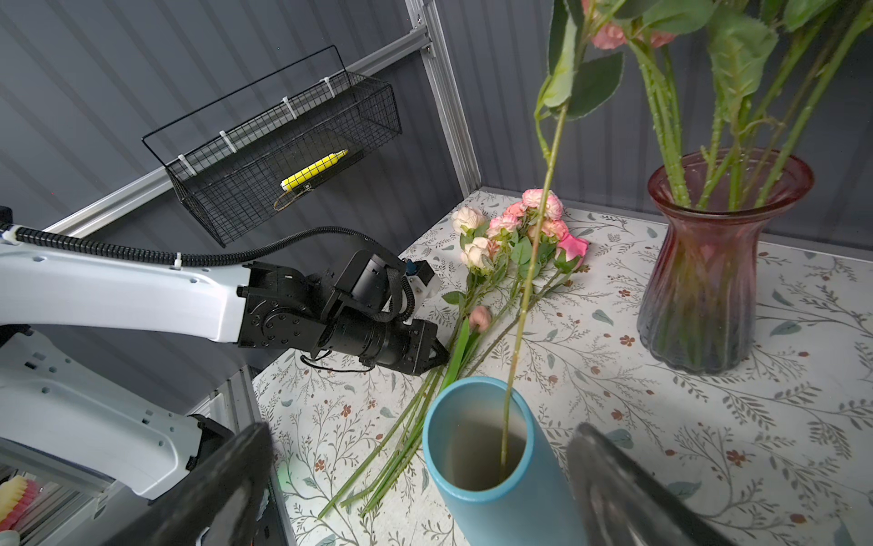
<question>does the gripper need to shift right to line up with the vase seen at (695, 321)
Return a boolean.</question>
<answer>true</answer>
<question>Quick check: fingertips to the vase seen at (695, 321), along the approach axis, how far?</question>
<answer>19.0 cm</answer>
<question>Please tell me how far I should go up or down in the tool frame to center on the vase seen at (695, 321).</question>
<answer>down: 9.2 cm</answer>
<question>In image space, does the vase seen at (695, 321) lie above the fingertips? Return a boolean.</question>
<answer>true</answer>
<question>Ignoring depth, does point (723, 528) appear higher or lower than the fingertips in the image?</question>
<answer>lower</answer>
